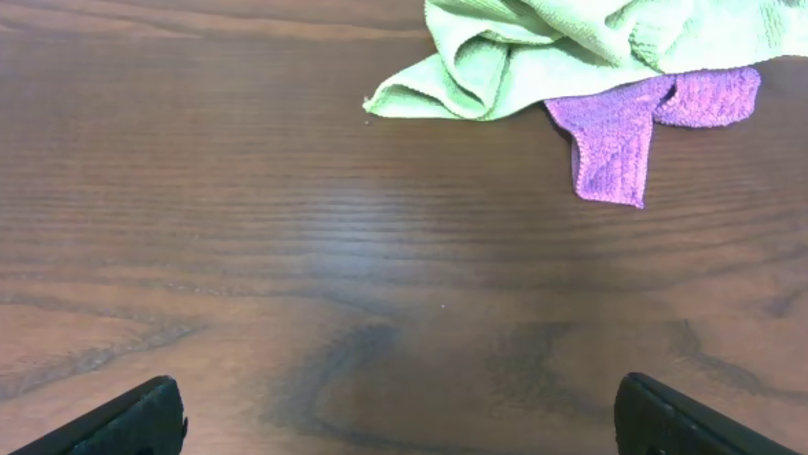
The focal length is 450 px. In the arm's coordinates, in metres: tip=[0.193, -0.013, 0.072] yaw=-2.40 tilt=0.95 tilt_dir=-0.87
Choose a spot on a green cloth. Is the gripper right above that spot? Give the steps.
Green cloth: pixel (528, 50)
Going straight down, the gripper lands at: (377, 448)
Offset right in the image ~ 0.078 m
Offset up in the image ~ 0.202 m
Image right, in the arm's axes = (cos(yaw), sin(yaw)) = (cos(-2.40), sin(-2.40)) = (-0.737, -0.675)
Image up, in the arm's axes = (-sin(yaw), cos(yaw)) = (0.675, -0.737)
Move = offset right * image right + offset up * image up = 0.078 * (-0.737, -0.675) + 0.202 * (0.675, -0.737) = (0.079, -0.202) m
New position = tip + move = (0.193, -0.013) + (0.079, -0.202) = (0.272, -0.215) m
Length of the move = sqrt(0.079**2 + (-0.202)**2) = 0.217 m
Lined up (within 0.02 m)? 0.217 >= 0.02, so no
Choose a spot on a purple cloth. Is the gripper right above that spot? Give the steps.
Purple cloth: pixel (705, 98)
Going straight down, the gripper lands at: (377, 448)
Offset right in the image ~ 0.177 m
Offset up in the image ~ 0.178 m
Image right, in the arm's axes = (cos(yaw), sin(yaw)) = (cos(-2.40), sin(-2.40)) = (-0.737, -0.675)
Image up, in the arm's axes = (-sin(yaw), cos(yaw)) = (0.675, -0.737)
Move = offset right * image right + offset up * image up = 0.177 * (-0.737, -0.675) + 0.178 * (0.675, -0.737) = (-0.010, -0.251) m
New position = tip + move = (0.193, -0.013) + (-0.010, -0.251) = (0.183, -0.264) m
Length of the move = sqrt((-0.010)**2 + (-0.251)**2) = 0.251 m
Lined up (within 0.02 m)? 0.251 >= 0.02, so no
